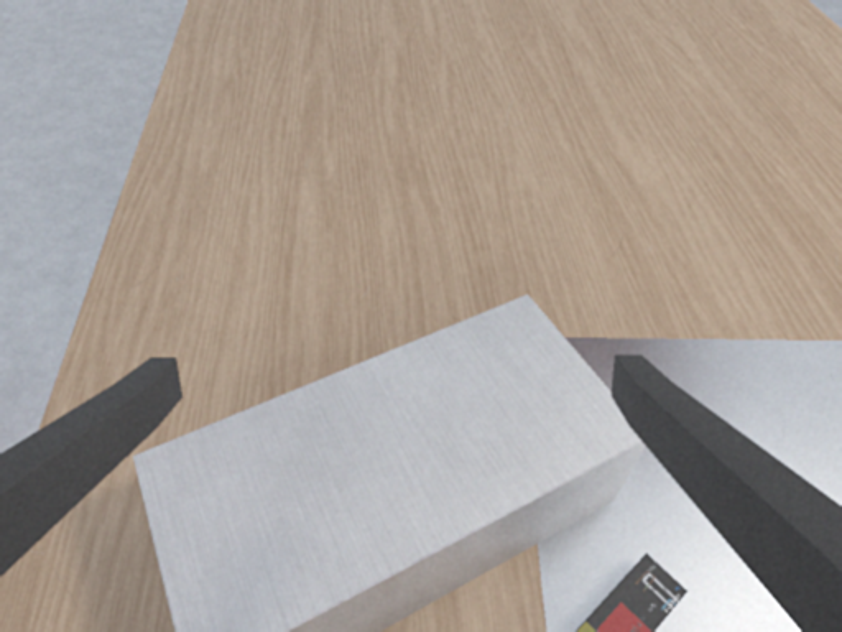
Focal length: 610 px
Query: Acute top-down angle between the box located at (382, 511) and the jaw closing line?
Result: 28 degrees
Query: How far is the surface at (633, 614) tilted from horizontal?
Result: 0 degrees
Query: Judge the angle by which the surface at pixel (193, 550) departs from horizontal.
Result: 0 degrees
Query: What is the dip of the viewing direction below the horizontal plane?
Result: 50 degrees
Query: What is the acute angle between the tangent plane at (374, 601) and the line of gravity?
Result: 0 degrees
